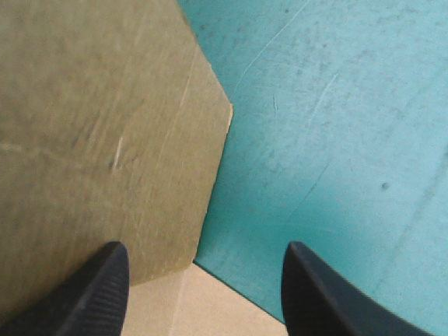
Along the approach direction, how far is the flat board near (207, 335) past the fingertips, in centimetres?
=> 8.0 centimetres ahead.
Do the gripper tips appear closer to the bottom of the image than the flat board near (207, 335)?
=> No.
